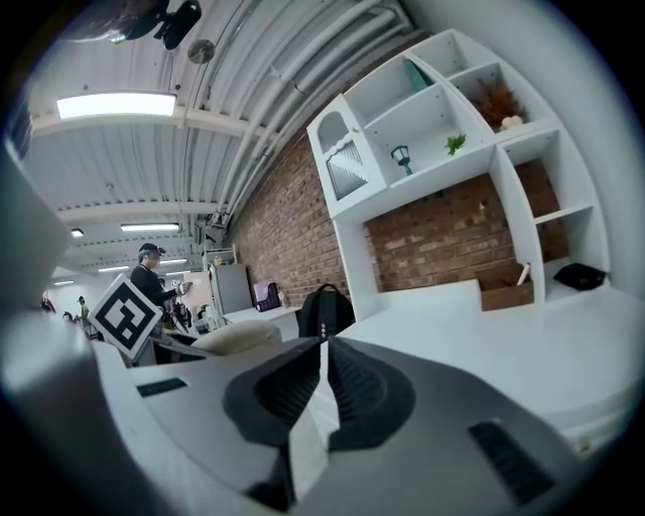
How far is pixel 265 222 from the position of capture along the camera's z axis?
192.6 centimetres

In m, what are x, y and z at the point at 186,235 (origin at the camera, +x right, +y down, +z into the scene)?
(-3.675, -0.626, 3.286)

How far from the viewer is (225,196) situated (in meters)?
2.27

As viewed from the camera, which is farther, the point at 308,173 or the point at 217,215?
the point at 217,215

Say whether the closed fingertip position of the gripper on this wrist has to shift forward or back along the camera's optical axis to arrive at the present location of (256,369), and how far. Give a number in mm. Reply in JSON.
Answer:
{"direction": "back", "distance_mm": 47}

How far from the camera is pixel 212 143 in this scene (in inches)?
56.51

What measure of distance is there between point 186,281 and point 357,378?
5.19 m

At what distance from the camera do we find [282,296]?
1.59 m

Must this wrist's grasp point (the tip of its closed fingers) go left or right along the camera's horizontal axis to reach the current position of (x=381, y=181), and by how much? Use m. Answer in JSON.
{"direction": "right", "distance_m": 0.225}

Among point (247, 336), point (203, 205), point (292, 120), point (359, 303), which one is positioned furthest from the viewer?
point (203, 205)

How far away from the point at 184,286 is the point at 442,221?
5363mm

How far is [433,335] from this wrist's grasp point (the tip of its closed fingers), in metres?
0.47

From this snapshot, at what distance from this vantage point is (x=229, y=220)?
2837 millimetres

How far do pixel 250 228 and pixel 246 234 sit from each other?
0.783ft

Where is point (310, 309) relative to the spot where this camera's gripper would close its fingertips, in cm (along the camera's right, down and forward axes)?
(-6.4, 24.3, 74.3)

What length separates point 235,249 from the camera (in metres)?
2.98

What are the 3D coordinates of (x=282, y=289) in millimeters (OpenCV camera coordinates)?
(-475, 368, 1736)

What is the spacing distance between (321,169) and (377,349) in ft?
2.71

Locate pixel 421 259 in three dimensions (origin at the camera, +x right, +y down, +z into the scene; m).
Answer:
(0.517, 0.005, 0.719)

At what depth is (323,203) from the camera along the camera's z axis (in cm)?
117.7

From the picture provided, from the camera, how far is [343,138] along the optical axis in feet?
2.03

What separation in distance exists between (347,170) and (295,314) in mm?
1306

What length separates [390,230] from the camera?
82.5cm

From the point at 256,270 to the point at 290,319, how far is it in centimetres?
122.6

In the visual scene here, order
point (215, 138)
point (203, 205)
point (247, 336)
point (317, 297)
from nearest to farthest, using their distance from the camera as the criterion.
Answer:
point (247, 336) → point (317, 297) → point (215, 138) → point (203, 205)

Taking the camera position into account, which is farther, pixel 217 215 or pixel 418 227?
pixel 217 215

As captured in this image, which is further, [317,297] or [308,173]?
[308,173]
